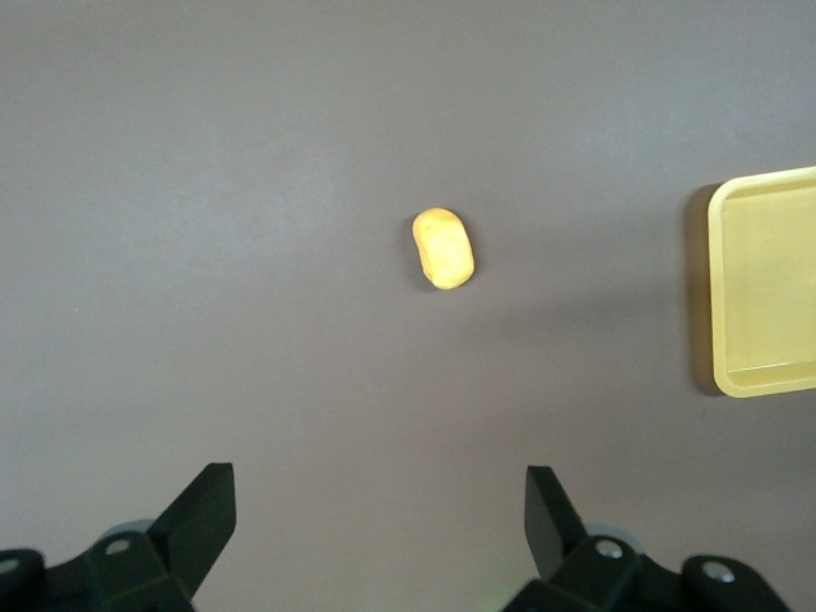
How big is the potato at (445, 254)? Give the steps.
Real size ~ 9.2 cm
Opposite edges: (432, 208), (455, 287)
Size in pixels = sqrt((455 - 432)**2 + (287 - 208)**2) = 82 px
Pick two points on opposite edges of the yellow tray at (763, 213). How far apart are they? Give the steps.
Real size ~ 26.1 cm
Opposite edges: (762, 175), (762, 394)
Size in pixels = 394 - 175 = 219 px
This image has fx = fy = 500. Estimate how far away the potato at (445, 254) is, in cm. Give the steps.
Distance from the camera = focal length * real size / size in pixels = 500 * 9.2 / 82 = 56.1 cm
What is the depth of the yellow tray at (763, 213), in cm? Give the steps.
Distance from the camera = focal length * real size / size in pixels = 500 * 26.1 / 219 = 59.6 cm
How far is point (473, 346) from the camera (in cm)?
61.4
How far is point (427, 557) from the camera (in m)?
0.664
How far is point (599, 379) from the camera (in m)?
0.618
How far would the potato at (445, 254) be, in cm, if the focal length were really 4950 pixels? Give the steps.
Distance from the camera = focal length * real size / size in pixels = 4950 * 9.2 / 82 = 555.4 cm
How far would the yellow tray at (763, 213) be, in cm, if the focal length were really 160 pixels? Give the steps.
Distance from the camera = focal length * real size / size in pixels = 160 * 26.1 / 219 = 19.1 cm
